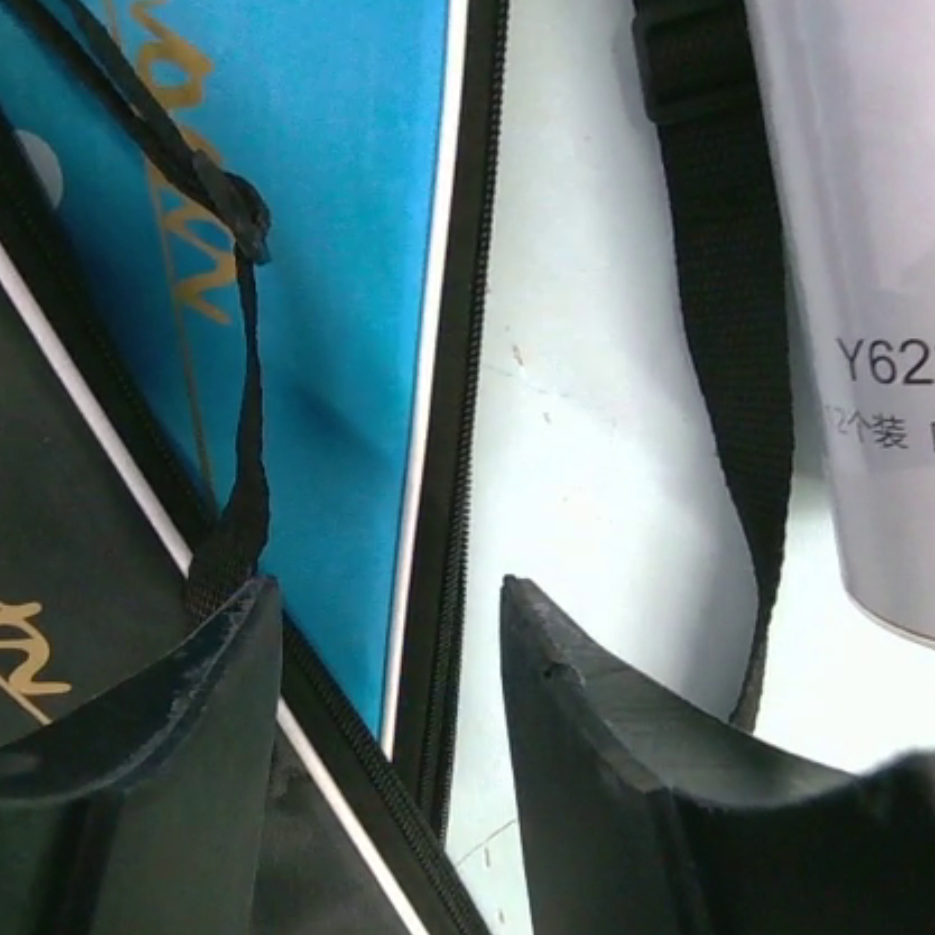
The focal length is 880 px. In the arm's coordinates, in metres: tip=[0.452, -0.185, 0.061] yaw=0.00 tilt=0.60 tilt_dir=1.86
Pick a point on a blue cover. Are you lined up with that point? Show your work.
Blue cover: pixel (297, 57)
Spot straight below the gripper: (426, 524)
Error right in the picture ≈ -0.023 m
Error up in the picture ≈ 0.088 m
Picture right, in the arm's axes = (cos(yaw), sin(yaw)) = (cos(0.00), sin(0.00)) = (1.000, 0.000)
Picture up, in the arm's axes = (-sin(yaw), cos(yaw)) = (0.000, 1.000)
Move = error right × picture right + error up × picture up = -0.023 × (1.000, 0.000) + 0.088 × (0.000, 1.000) = (-0.023, 0.088) m
Goal = tip + move = (0.452, -0.185) + (-0.023, 0.088) = (0.429, -0.097) m
Length of the move = √((-0.023)² + 0.088²) = 0.091 m
Lined up (within 0.02 m)? 0.091 ≥ 0.02, so no
